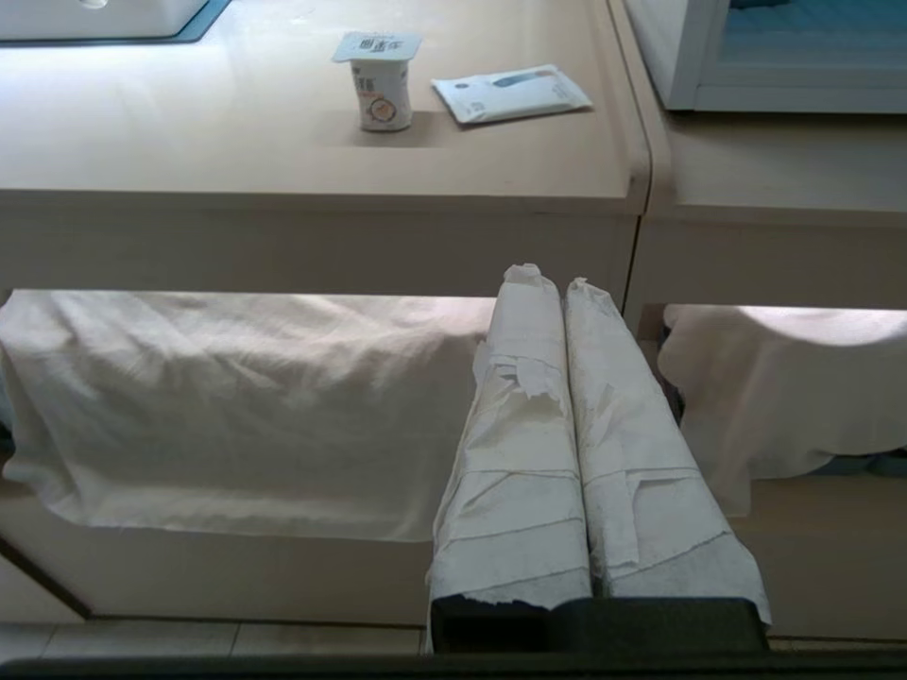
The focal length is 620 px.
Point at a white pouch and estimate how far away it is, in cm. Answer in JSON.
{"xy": [523, 93], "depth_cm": 54.8}
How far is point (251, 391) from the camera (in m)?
0.774
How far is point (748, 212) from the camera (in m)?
0.441
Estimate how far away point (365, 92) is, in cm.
48.6
